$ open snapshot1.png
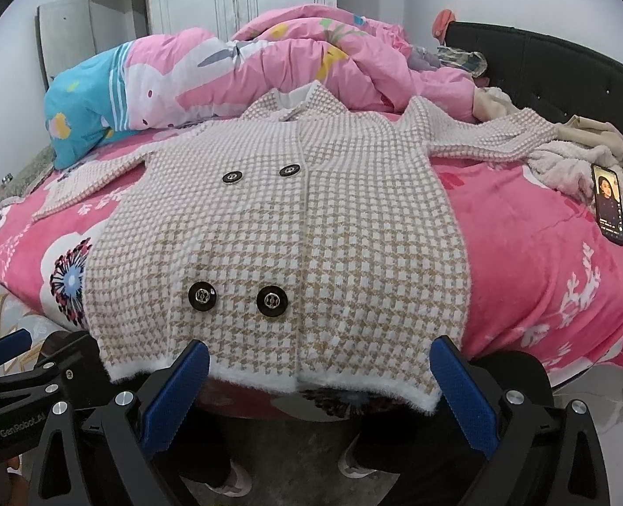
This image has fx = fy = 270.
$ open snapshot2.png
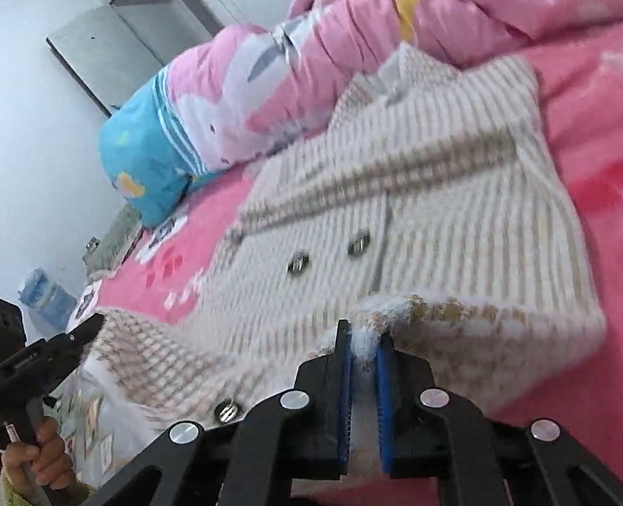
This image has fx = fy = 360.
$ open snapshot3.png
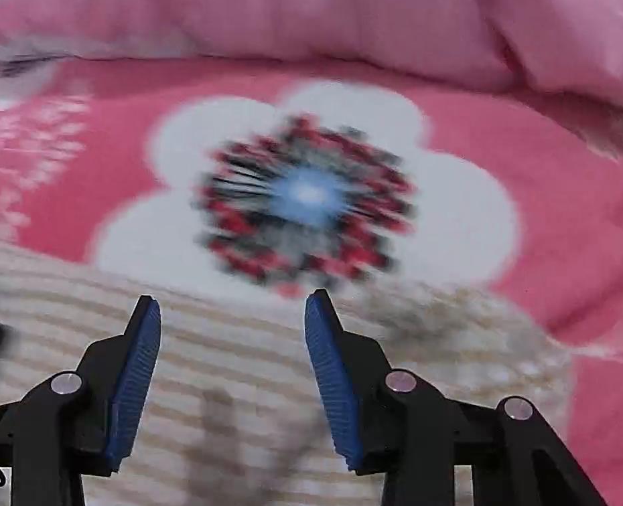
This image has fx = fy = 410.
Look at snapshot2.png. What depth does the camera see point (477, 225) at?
around 252 millimetres
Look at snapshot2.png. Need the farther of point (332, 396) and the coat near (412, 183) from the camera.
the coat near (412, 183)
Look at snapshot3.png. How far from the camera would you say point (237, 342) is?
around 164 millimetres
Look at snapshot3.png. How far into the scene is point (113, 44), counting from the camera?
around 311 millimetres
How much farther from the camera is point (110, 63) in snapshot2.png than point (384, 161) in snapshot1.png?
1947 millimetres
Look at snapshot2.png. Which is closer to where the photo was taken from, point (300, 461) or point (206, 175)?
point (300, 461)
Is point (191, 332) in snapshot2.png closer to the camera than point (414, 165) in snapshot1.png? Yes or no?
no
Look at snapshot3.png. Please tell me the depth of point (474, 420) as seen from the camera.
around 78 millimetres
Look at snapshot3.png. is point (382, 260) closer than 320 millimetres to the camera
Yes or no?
yes
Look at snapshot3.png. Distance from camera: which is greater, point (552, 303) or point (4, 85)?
point (4, 85)
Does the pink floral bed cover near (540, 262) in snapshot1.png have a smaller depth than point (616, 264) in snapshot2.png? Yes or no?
no
